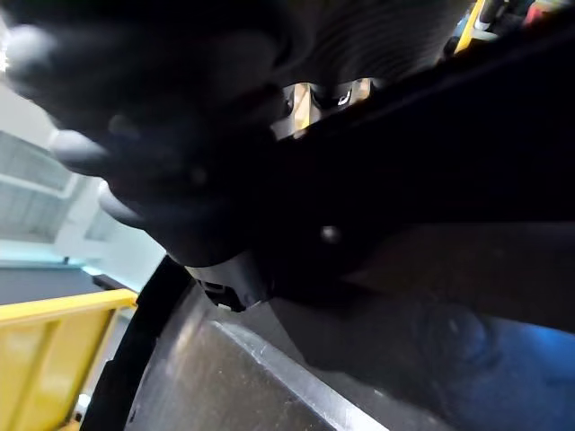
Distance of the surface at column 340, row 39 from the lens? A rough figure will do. I'd estimate 6 cm.
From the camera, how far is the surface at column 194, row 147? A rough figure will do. About 5 cm from the camera.
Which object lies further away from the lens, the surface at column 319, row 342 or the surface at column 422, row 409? That's the surface at column 319, row 342.
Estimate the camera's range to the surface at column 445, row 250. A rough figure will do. The depth is 6 cm.
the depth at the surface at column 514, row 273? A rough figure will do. Around 5 cm.
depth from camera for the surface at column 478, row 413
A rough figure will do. 5 cm.
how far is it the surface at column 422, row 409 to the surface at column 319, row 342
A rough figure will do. 3 cm
